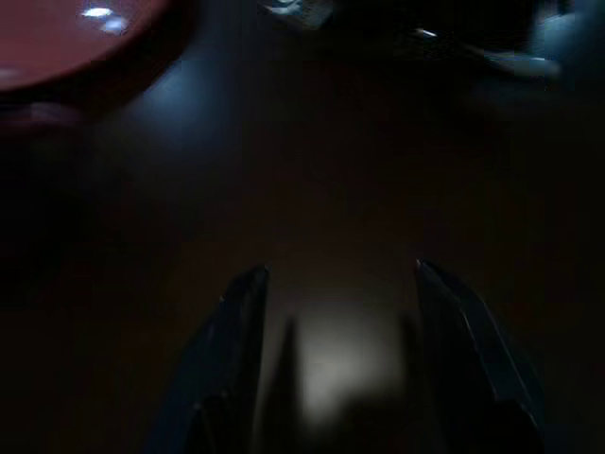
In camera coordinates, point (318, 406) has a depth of 14 centimetres.
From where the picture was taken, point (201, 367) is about 7 centimetres away.
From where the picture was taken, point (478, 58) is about 21 centimetres away.
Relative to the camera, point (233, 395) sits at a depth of 7 centimetres.
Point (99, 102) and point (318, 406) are 20 centimetres apart.
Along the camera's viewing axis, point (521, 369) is 7 centimetres out.
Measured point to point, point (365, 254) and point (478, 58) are 13 centimetres apart.
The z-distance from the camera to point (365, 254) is 17 centimetres.
